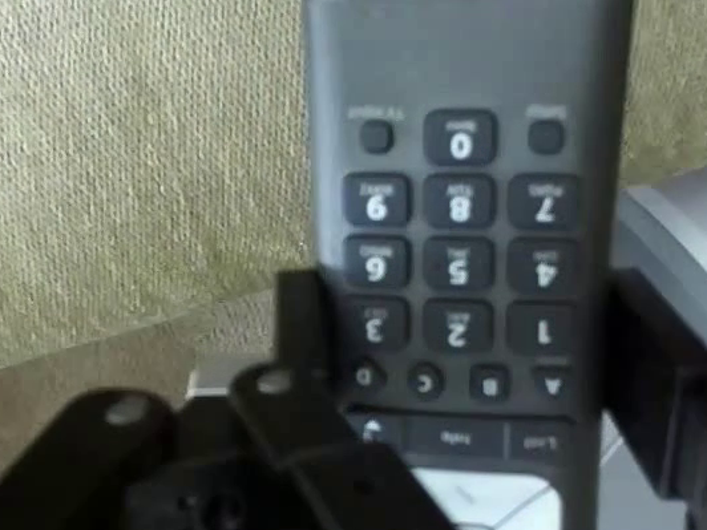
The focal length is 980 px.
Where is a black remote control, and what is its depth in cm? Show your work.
Position in the image: (465, 71)
Endpoints: (318, 260), (607, 260)
Size in pixels = 607 - 318 = 289 px
Physical size ≈ 4.5 cm
Depth = focal length · physical size / size in pixels = 980 · 4.5 / 289 = 15.3 cm
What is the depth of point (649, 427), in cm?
14.3
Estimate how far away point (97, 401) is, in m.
0.118
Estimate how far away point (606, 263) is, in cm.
15.4
